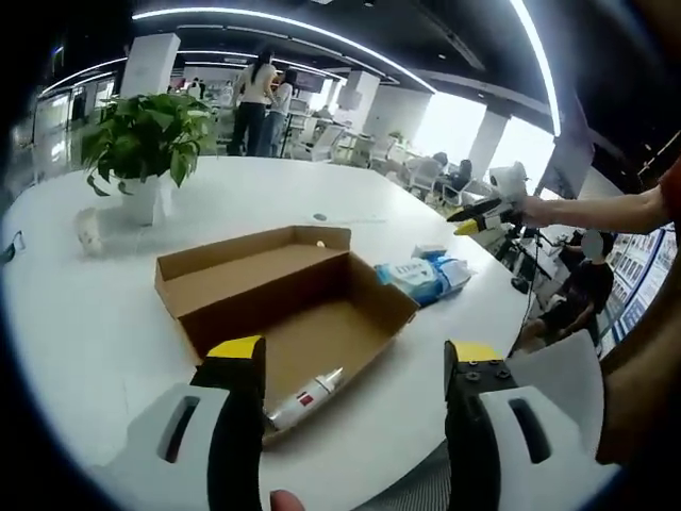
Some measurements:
depth from camera for the brown corrugated cardboard shoe box seen at (282, 309)
[A] 12.7 inches
[B] 19.8 inches
[C] 8.2 inches
[D] 30.8 inches
A
If I'm looking through this camera, how far away is the point at (485, 388)?
[A] 7.3 inches
[B] 12.8 inches
[C] 2.4 inches
[D] 4.2 inches
C
Distance from the packs seen at (426, 279) to the brown corrugated cardboard shoe box seen at (282, 309)?
[A] 5.1 inches
[B] 49.8 inches
[C] 10.9 inches
[D] 23.3 inches
C
